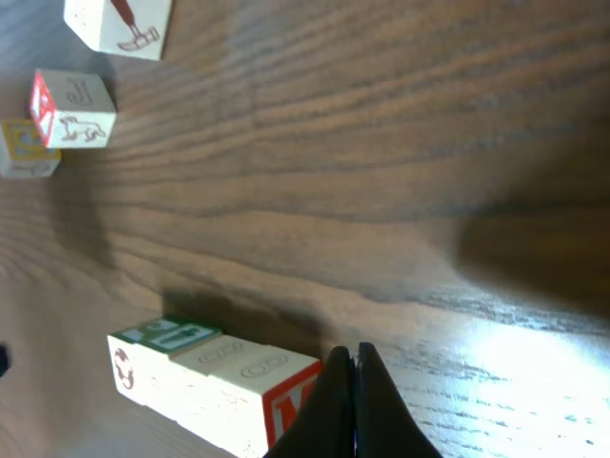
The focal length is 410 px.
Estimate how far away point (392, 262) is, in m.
0.129
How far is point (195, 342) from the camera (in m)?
0.180
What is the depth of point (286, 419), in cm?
13.9
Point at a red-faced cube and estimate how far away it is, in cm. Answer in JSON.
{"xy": [71, 102], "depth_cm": 21.1}
